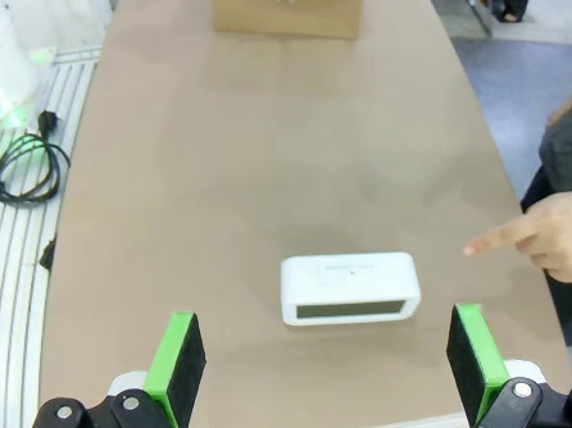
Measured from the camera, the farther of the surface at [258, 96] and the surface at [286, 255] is the surface at [258, 96].
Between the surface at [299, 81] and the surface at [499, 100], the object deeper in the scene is the surface at [499, 100].
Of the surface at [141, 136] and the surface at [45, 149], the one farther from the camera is the surface at [45, 149].
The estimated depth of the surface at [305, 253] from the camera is 21.0 inches.
